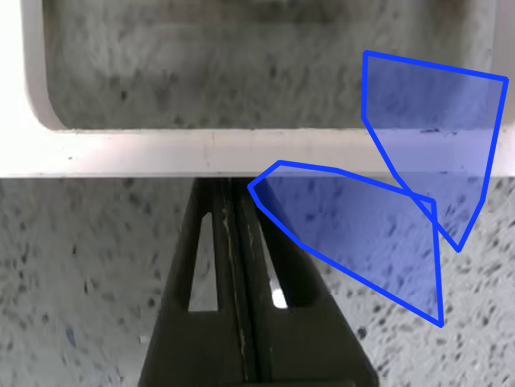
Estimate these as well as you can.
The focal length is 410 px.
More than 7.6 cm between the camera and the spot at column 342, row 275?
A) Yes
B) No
A
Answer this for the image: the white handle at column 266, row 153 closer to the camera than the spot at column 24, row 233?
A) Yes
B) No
A
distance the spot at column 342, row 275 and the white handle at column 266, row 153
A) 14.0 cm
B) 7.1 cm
B
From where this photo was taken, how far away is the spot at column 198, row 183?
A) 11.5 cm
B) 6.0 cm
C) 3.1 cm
A
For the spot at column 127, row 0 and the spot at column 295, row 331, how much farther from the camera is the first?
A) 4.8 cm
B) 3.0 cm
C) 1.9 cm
A
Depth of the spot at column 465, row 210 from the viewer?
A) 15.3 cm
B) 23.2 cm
A
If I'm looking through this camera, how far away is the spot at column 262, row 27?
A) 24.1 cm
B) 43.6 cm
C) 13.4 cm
C
